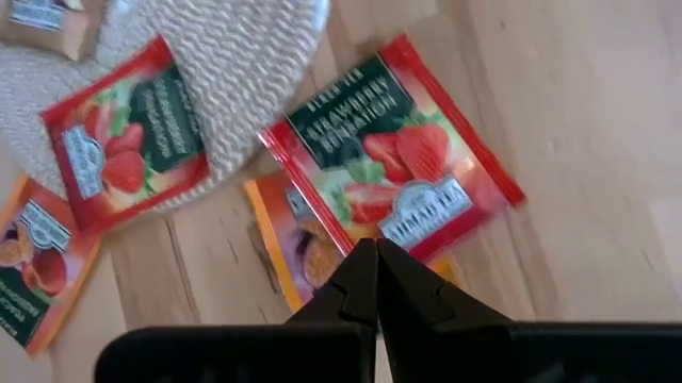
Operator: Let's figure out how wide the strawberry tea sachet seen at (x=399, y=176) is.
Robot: approx. 2.5 inches
